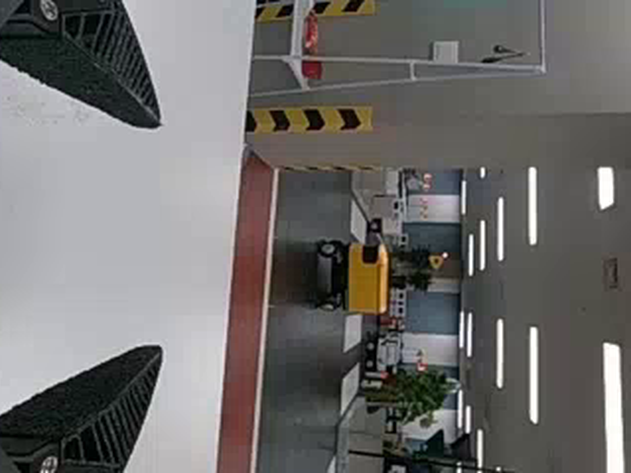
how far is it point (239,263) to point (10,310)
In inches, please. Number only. 94.2
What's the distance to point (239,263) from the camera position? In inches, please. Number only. 104.3
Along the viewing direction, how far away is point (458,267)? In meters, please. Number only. 10.179
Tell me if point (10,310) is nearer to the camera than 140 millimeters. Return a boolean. False
